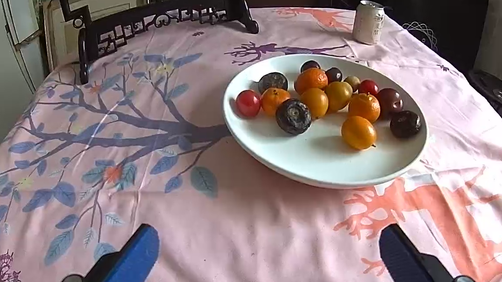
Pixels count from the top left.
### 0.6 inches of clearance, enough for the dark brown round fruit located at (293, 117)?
no

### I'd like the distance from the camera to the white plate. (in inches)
11.6

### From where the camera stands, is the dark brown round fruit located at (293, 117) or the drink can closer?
dark brown round fruit

